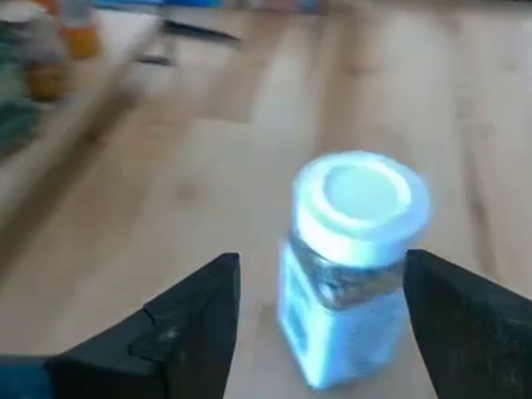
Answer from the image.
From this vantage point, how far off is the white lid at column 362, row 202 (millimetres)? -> 148
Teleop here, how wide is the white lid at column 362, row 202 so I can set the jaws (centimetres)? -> 4.4
